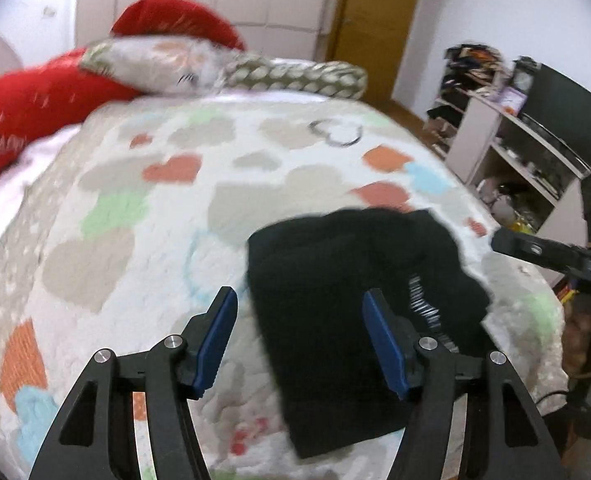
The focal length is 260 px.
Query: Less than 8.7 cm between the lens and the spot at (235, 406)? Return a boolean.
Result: false
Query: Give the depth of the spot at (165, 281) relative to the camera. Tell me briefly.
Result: The spot at (165, 281) sits about 20.2 cm away.
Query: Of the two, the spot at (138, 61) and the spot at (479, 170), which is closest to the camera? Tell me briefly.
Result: The spot at (138, 61) is the nearer one.
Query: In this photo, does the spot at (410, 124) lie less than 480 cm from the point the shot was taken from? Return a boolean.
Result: true
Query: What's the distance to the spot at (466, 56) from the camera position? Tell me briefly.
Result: The depth is 126.8 cm.
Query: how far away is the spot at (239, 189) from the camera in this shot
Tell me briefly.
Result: That's 30.3 cm.
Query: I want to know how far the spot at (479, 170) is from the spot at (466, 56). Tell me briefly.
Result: Roughly 100.0 cm in a straight line.
